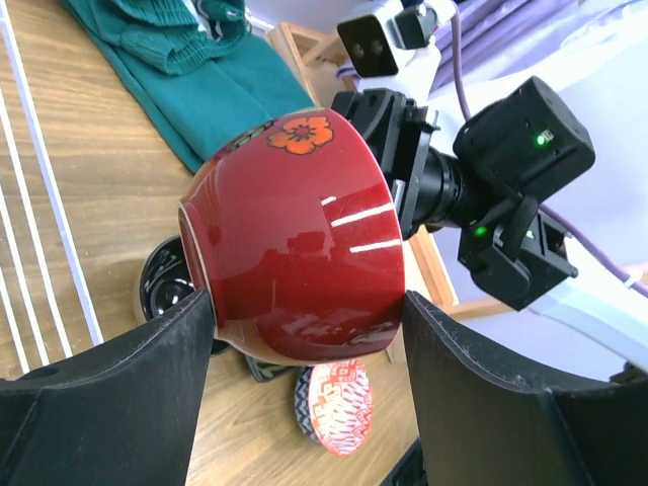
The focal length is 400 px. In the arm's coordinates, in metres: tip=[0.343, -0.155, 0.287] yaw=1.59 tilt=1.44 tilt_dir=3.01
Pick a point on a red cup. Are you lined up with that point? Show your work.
Red cup: at (291, 230)
Where the gripper would land if it went straight down: (309, 297)
Error right in the image ≈ -0.023 m
Error up in the image ≈ 0.013 m
Image right, in the arm's axes = (cos(yaw), sin(yaw)) = (cos(1.59), sin(1.59)) = (-0.019, 1.000)
Image up, in the arm's axes = (-sin(yaw), cos(yaw)) = (-1.000, -0.019)
Move = error right × image right + error up × image up = -0.023 × (-0.019, 1.000) + 0.013 × (-1.000, -0.019) = (-0.013, -0.023) m
New position = tip + move = (0.343, -0.155) + (-0.013, -0.023) = (0.330, -0.178) m
Length of the move = √((-0.013)² + (-0.023)²) = 0.026 m
Lined up (within 0.02 m)? 0.026 ≥ 0.02, so no
